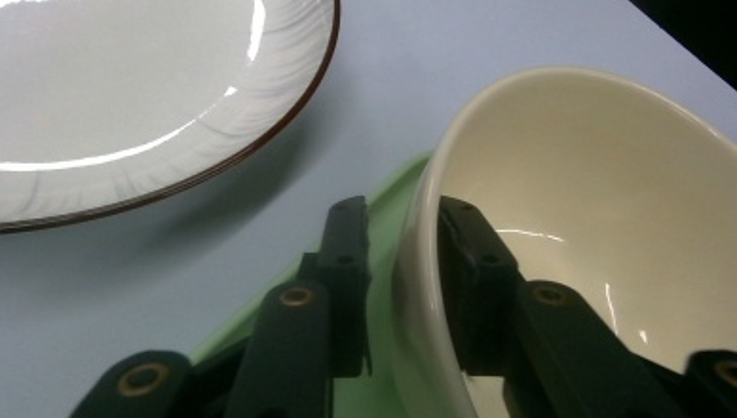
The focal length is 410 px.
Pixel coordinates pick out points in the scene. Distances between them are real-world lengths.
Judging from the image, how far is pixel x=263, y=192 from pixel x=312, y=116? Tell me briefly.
roughly 4 cm
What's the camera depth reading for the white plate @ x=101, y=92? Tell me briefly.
13 cm or so.
